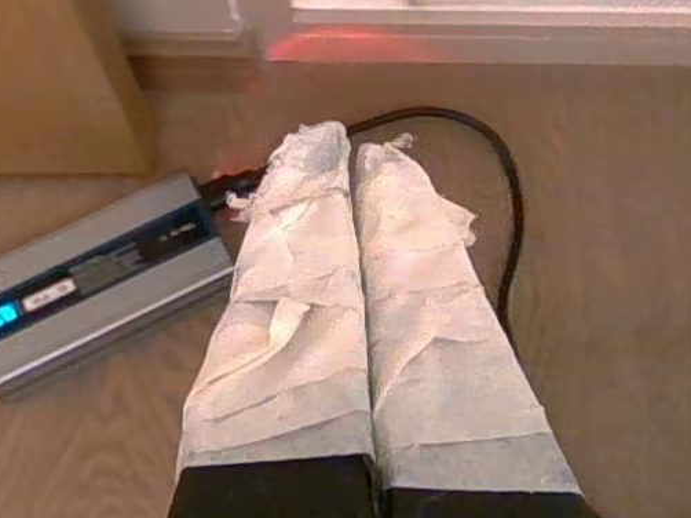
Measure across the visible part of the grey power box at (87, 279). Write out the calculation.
Actual size: about 10.4 cm
Edge pixels: (64, 229), (116, 340)
Size in the image = sqrt((116 - 64)^2 + (340 - 229)^2) = 123 px
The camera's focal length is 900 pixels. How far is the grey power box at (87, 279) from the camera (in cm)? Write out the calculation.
Distance = focal length * actual size / size in the image = 900 * 10.4 / 123 = 76.1 cm
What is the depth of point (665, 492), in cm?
66.5
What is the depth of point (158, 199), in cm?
74.6
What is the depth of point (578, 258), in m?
0.746
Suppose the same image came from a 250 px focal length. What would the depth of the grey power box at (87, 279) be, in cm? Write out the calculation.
Distance = focal length * actual size / size in the image = 250 * 10.4 / 123 = 21.1 cm
